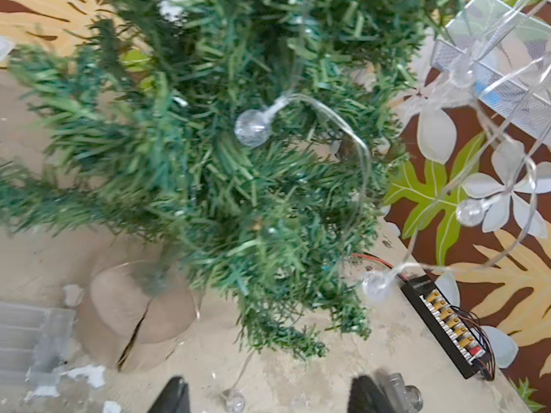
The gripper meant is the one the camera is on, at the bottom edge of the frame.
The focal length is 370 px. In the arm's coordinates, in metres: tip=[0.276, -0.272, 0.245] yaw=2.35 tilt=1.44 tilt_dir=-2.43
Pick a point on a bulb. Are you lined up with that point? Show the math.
Bulb: at (252, 124)
Where the gripper would land if lowered vertically: below the image
Offset right in the image ≈ -0.016 m
Offset up in the image ≈ 0.113 m
Image right, in the arm's axes = (cos(yaw), sin(yaw)) = (cos(2.35), sin(2.35)) = (-0.703, 0.711)
Image up, in the arm's axes = (-sin(yaw), cos(yaw)) = (-0.711, -0.703)
Move = offset right × image right + offset up × image up = -0.016 × (-0.703, 0.711) + 0.113 × (-0.711, -0.703) = (-0.069, -0.091) m
Target = tip + move = (0.276, -0.272) + (-0.069, -0.091) = (0.207, -0.363) m
Distance to move = √((-0.069)² + (-0.091)²) = 0.114 m
Lined up (within 0.02 m)? 0.114 ≥ 0.02, so no
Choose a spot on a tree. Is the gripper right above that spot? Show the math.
Tree: at (259, 218)
Where the gripper would land if lowered vertically: below the image
Offset right in the image ≈ -0.005 m
Offset up in the image ≈ 0.066 m
Image right, in the arm's axes = (cos(yaw), sin(yaw)) = (cos(2.35), sin(2.35)) = (-0.703, 0.711)
Image up, in the arm's axes = (-sin(yaw), cos(yaw)) = (-0.711, -0.703)
Move = offset right × image right + offset up × image up = -0.005 × (-0.703, 0.711) + 0.066 × (-0.711, -0.703) = (-0.043, -0.050) m
Target = tip + move = (0.276, -0.272) + (-0.043, -0.050) = (0.233, -0.322) m
Distance to move = √((-0.043)² + (-0.050)²) = 0.066 m
Lined up (within 0.02 m)? 0.066 ≥ 0.02, so no
